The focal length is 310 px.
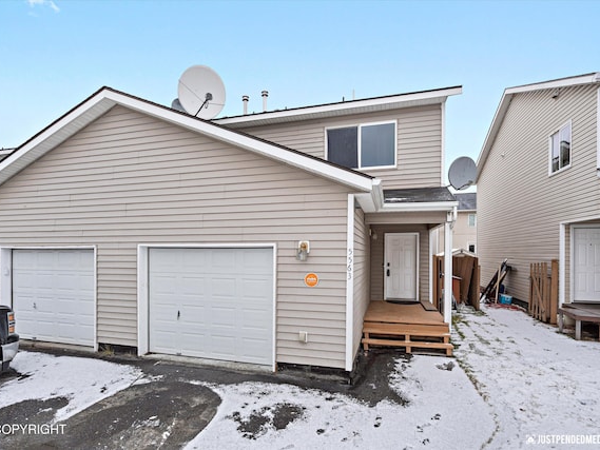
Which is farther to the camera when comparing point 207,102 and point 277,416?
point 207,102

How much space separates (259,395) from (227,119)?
6928 mm

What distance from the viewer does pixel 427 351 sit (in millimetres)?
5820

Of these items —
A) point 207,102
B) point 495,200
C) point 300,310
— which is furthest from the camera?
point 495,200

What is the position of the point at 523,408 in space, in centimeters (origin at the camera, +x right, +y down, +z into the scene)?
(267, 219, 380)

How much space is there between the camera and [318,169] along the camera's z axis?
4409 mm

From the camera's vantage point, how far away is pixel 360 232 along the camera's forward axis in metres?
5.48

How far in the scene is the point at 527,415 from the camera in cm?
363

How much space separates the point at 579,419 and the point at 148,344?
6093 millimetres

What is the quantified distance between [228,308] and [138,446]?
2.30 m

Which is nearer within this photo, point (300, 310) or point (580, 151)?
point (300, 310)

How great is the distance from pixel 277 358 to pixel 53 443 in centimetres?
274

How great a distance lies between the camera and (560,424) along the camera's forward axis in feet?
11.3

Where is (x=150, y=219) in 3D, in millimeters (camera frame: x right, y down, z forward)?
(-2636, -93, 5311)

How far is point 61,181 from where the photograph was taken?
5.74 metres

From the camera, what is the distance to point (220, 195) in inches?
197

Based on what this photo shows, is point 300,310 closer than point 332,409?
No

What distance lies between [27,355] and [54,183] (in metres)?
3.16

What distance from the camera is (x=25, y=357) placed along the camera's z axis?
5.19 m

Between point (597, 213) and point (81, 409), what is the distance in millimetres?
10047

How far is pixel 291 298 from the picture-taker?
4678 mm

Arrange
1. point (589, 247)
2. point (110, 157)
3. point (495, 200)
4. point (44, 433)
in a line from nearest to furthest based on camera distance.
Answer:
point (44, 433) < point (110, 157) < point (589, 247) < point (495, 200)

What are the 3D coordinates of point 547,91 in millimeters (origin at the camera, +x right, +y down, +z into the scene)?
(7161, -3881, 9229)
